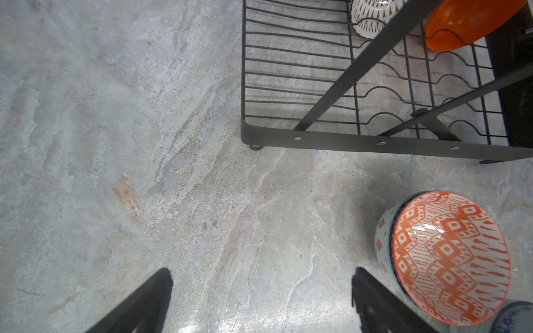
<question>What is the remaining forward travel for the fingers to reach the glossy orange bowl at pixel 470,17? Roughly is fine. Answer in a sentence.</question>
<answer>Measured along the approach axis, the fingertips are short of the glossy orange bowl at pixel 470,17 by 269 millimetres.</answer>
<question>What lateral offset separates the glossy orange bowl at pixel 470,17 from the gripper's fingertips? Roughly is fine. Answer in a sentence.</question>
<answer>The side offset from the fingertips to the glossy orange bowl at pixel 470,17 works out to 299 millimetres to the right.</answer>
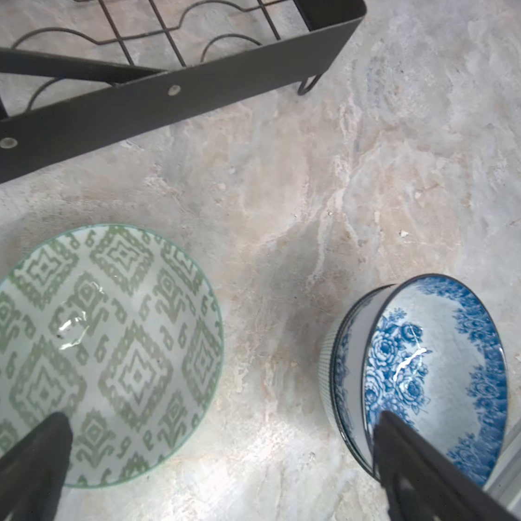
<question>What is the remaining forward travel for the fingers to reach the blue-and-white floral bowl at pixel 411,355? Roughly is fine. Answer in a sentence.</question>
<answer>Measured along the approach axis, the fingertips are short of the blue-and-white floral bowl at pixel 411,355 by 100 millimetres.</answer>
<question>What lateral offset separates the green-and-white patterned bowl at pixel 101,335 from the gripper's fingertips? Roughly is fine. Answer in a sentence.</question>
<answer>The side offset from the fingertips to the green-and-white patterned bowl at pixel 101,335 works out to 77 millimetres to the left.</answer>
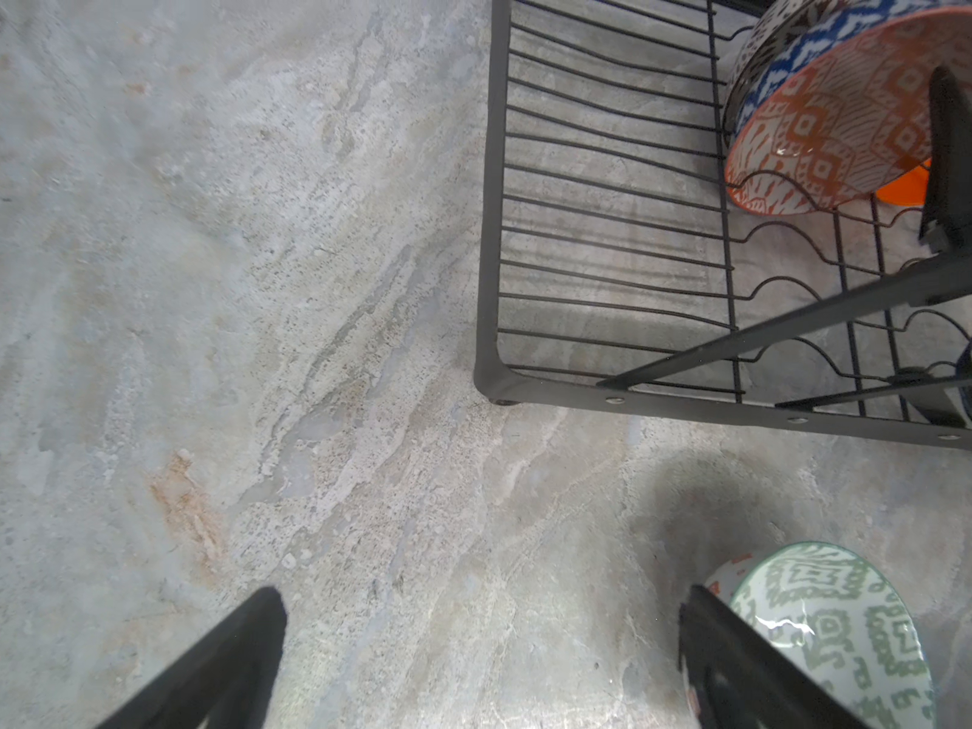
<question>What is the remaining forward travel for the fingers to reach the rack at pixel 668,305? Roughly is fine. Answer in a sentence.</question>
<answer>Measured along the approach axis, the fingertips are short of the rack by 183 millimetres.</answer>
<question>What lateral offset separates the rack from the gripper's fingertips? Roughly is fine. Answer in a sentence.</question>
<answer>The side offset from the fingertips to the rack works out to 116 millimetres to the right.</answer>
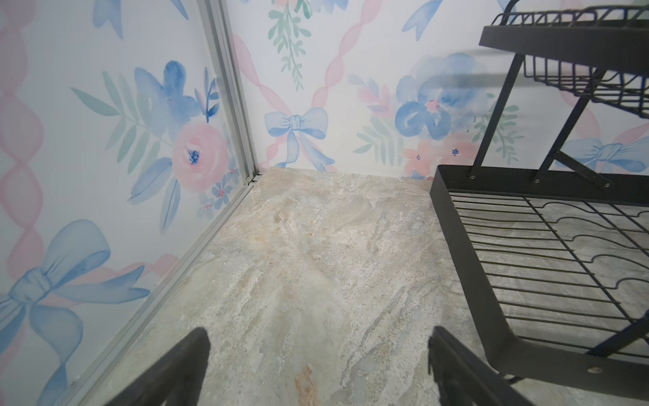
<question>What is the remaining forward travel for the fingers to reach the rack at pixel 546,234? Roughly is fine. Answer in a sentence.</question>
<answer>Measured along the approach axis, the fingertips are short of the rack at pixel 546,234 by 222 millimetres.</answer>
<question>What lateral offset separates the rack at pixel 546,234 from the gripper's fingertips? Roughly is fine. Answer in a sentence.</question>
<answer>The side offset from the fingertips to the rack at pixel 546,234 works out to 339 millimetres to the right.</answer>
